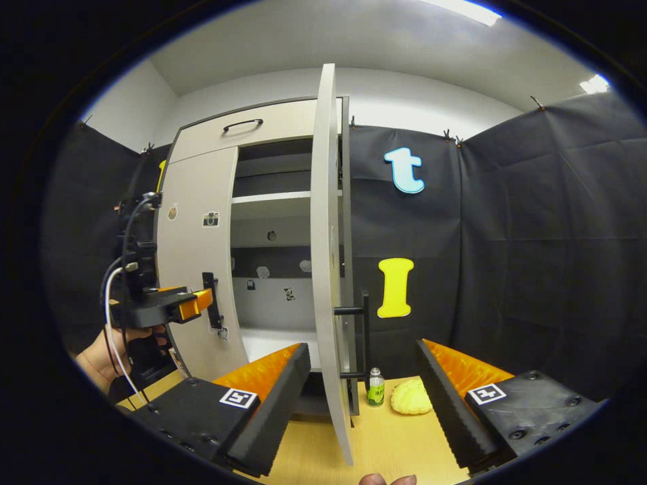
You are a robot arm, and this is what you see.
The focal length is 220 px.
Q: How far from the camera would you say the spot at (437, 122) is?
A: Close to 84.9 cm.
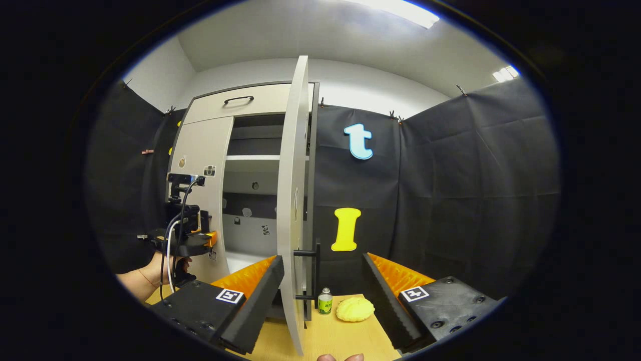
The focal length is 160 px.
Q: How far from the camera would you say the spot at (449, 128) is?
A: Close to 54.2 cm.
